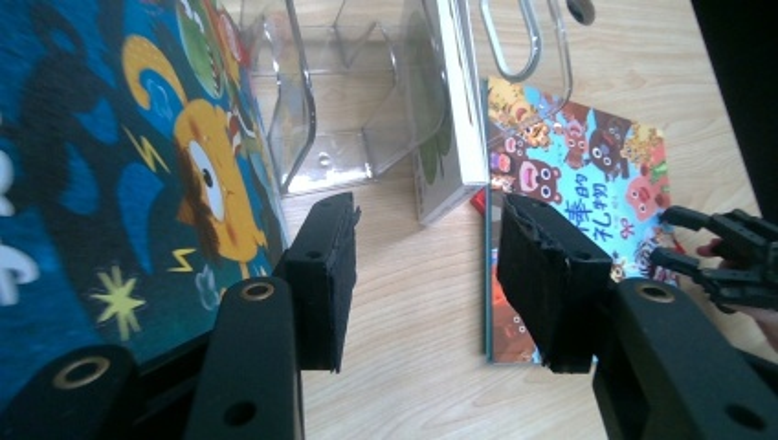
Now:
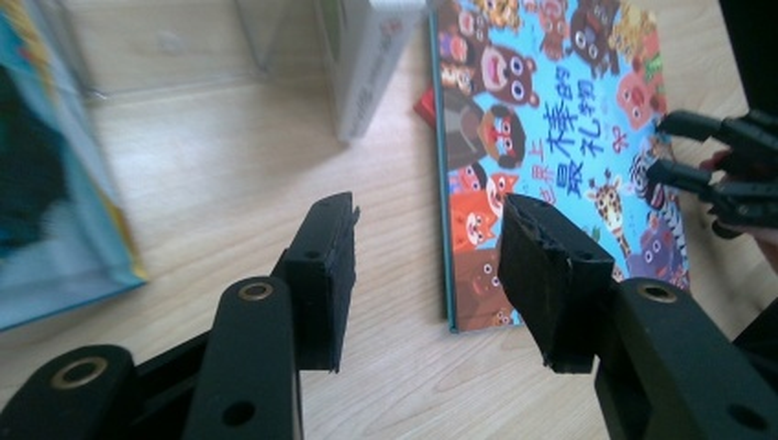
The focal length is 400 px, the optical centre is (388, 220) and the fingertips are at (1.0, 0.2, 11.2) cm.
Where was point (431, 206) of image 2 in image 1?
[479, 271]
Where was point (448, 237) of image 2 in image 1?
[489, 295]
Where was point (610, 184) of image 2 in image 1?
[617, 262]
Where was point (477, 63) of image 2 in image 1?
[517, 172]
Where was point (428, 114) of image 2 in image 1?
[480, 206]
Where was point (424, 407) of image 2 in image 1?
[465, 416]
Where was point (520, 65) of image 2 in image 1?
[548, 173]
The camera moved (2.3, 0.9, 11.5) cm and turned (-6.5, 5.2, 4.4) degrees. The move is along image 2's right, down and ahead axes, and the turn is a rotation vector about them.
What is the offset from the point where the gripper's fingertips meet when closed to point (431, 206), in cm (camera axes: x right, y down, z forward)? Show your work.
Match in image 1: (479, 271)
Lens distortion: small, but there's too little parallax to triangulate reliably
Depth ≈ 25.8 cm
Right of the camera = (x - centre x) × depth / focal length = (431 - 388) × 25.8 / 400 = 2.8 cm
Down from the camera = (y - centre y) × depth / focal length = (206 - 220) × 25.8 / 400 = -0.9 cm
From the fingertips = (right, down, depth) - fingertips = (2.8, -0.9, 25.8) - (1.0, 0.2, 11.2) = (1.8, -1.1, 14.6) cm
Is that point where the fingertips would close? no
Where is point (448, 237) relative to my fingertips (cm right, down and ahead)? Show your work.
Match in image 1: (489, 295)
Lens distortion: small
Without the rotation = (489, 295) rotated by (6.5, -5.2, -4.4) degrees = (454, 242)
Disparity in x = 454 - 448 = 6 px, too small to triangulate
Depth ≈ 23.9 cm
Right of the camera = (x - centre x) × depth / focal length = (448 - 388) × 23.9 / 400 = 3.6 cm
Down from the camera = (y - centre y) × depth / focal length = (237 - 220) × 23.9 / 400 = 1.0 cm
From the fingertips = (right, down, depth) - fingertips = (3.6, 1.0, 23.9) - (1.0, 0.2, 11.2) = (2.6, 0.8, 12.7) cm
Is that point where the fingertips would close? no
